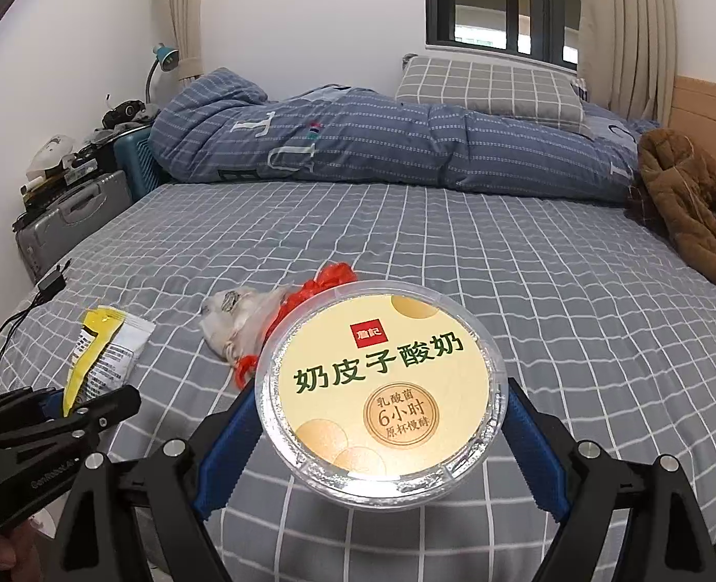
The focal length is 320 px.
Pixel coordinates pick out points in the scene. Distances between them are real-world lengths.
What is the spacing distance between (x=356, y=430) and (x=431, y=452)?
0.91 inches

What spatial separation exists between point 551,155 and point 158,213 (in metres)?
1.084

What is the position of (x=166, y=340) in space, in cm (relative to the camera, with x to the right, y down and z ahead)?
(-23.3, 5.7, 33.3)

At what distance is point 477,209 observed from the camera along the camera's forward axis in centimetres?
67.7

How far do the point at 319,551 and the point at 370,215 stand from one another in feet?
1.931

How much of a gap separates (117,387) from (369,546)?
0.187 metres

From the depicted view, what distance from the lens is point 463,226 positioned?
59.5 cm

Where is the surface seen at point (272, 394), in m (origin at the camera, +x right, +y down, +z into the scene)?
(-0.028, 0.034, 0.098)

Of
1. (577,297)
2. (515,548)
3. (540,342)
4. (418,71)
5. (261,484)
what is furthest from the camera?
(418,71)

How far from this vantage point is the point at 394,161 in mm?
757

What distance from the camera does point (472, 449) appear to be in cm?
8.3

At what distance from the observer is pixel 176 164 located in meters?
0.925

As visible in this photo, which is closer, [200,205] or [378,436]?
[378,436]

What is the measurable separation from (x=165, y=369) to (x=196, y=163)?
2.852 feet

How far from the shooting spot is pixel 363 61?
1.019 m

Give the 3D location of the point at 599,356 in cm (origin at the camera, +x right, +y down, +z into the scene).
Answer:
(27.8, 7.5, 28.6)

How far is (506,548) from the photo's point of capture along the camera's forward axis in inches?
5.81

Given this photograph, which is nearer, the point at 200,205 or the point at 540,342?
the point at 540,342

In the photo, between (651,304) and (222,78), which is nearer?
(651,304)

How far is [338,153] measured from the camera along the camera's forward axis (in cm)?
77.6

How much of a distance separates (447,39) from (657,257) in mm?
1107

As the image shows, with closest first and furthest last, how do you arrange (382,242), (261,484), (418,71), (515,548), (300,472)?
1. (300,472)
2. (515,548)
3. (261,484)
4. (382,242)
5. (418,71)

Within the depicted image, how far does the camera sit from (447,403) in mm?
94
